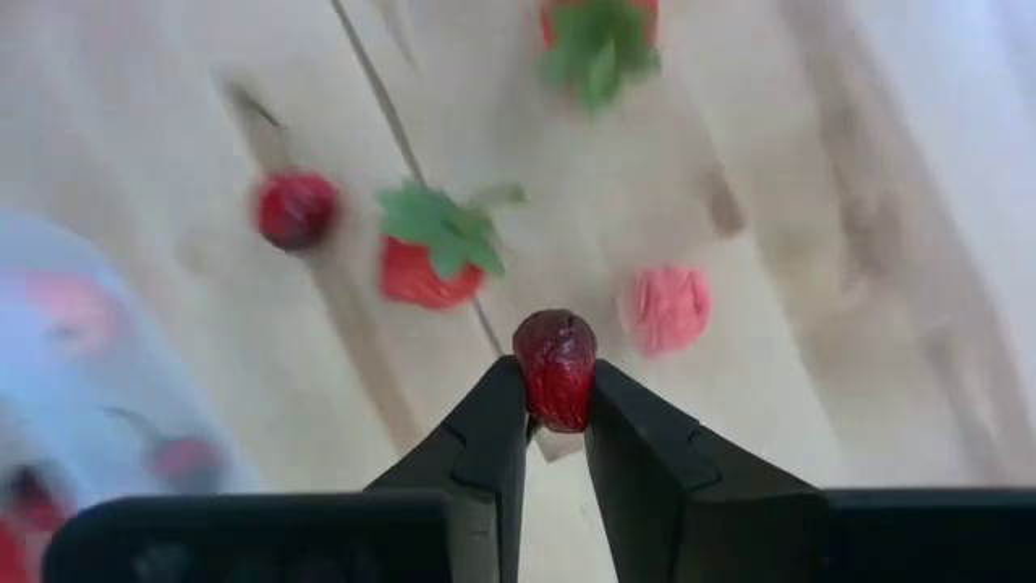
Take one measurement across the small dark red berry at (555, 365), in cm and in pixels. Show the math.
Actual span ≈ 2.6 cm
Edge pixels: (555, 310), (555, 431)
Span in pixels = 431 - 310 = 121 px
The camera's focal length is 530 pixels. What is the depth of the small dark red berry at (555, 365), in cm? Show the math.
Depth = focal length * actual span / span in pixels = 530 * 2.6 / 121 = 11.4 cm
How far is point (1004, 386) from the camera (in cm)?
16.5
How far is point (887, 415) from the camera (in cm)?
16.7
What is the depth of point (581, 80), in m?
0.139
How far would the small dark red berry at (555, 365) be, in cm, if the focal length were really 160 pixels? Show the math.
Depth = focal length * actual span / span in pixels = 160 * 2.6 / 121 = 3.4 cm
